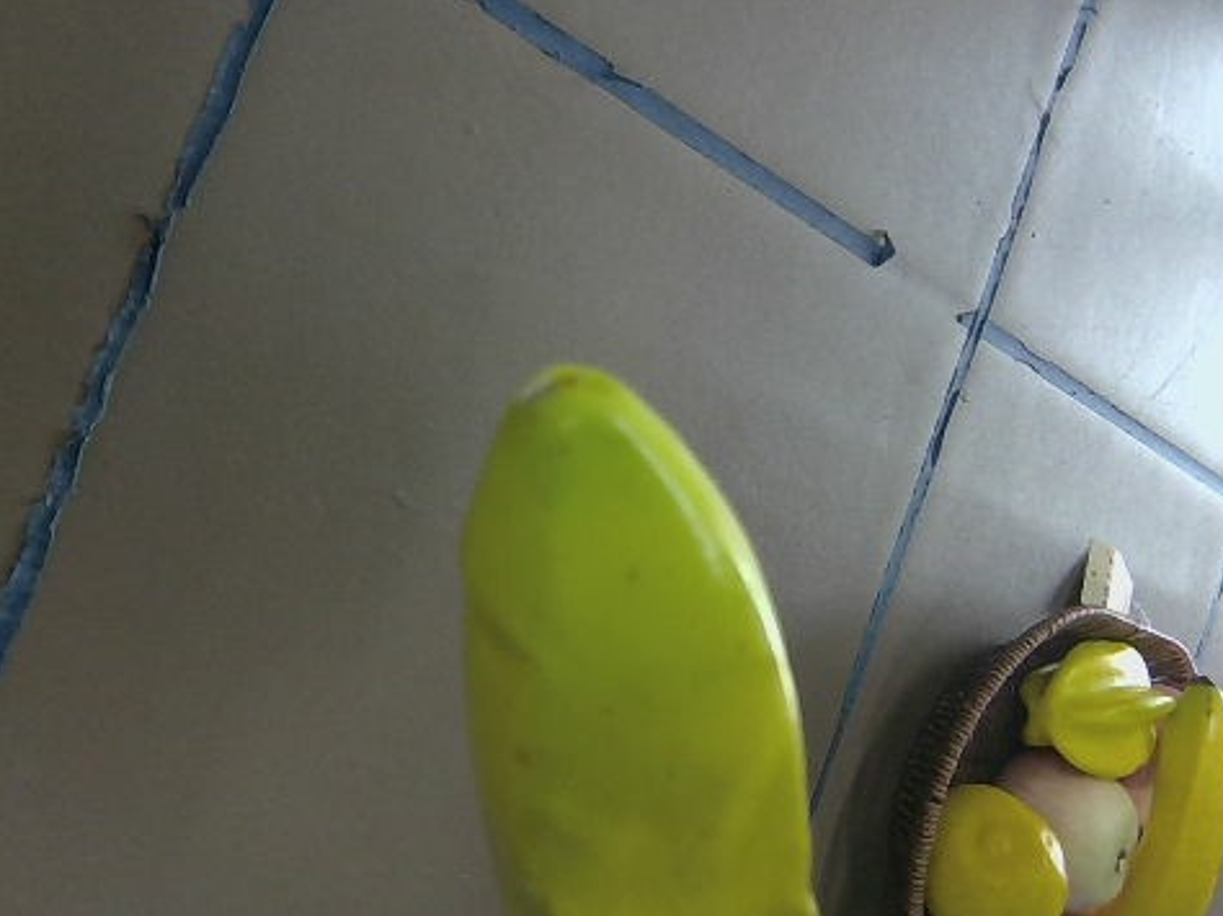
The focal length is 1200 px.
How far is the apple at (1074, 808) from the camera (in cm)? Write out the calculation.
True size ≈ 8.2 cm
Edge pixels: (1043, 749), (1118, 891)
Size in pixels = √((1118 - 1043)² + (891 - 749)²) = 161 px
Depth = focal length × true size / size in pixels = 1200 × 8.2 / 161 = 61.1 cm
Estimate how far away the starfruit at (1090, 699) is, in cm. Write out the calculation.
True size ≈ 7.4 cm
Edge pixels: (1035, 674), (1154, 730)
Size in pixels = √((1154 - 1035)² + (730 - 674)²) = 132 px
Depth = focal length × true size / size in pixels = 1200 × 7.4 / 132 = 67.3 cm
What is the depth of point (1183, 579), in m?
0.823
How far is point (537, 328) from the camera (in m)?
0.428
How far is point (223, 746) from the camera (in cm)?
37.6
